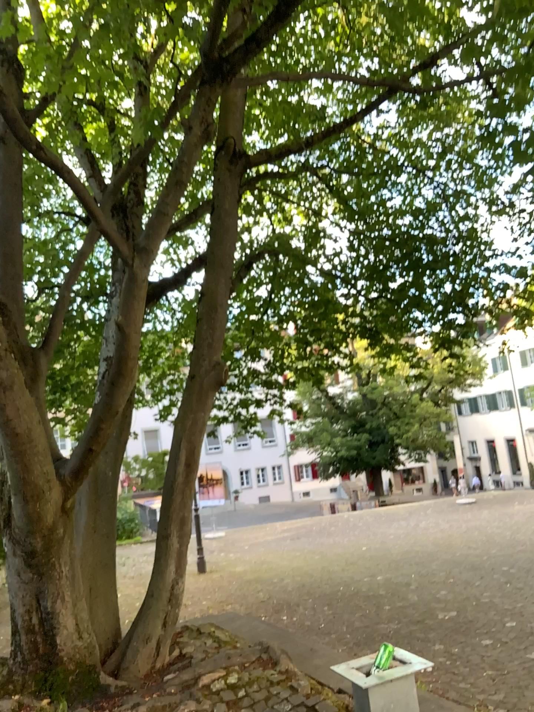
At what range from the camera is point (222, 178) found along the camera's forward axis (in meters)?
4.53

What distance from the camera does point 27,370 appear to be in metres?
3.23

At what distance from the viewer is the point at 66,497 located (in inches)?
147

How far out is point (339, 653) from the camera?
4402mm

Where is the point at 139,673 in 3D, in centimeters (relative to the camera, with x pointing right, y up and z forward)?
(-83, -212, 388)

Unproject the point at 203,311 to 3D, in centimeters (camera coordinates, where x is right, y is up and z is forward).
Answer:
(-46, 27, 441)

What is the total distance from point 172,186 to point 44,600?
8.85 ft

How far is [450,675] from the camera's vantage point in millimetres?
4090

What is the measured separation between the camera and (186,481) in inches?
174

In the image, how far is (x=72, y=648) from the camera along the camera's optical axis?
3916 millimetres

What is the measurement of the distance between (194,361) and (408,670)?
2.45 meters

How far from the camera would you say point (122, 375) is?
11.2 feet

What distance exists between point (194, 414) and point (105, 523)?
3.55 feet

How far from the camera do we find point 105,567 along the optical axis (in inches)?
176

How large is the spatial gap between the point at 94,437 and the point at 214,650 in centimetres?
178

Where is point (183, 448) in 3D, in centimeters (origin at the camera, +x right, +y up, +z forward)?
(-61, -74, 443)
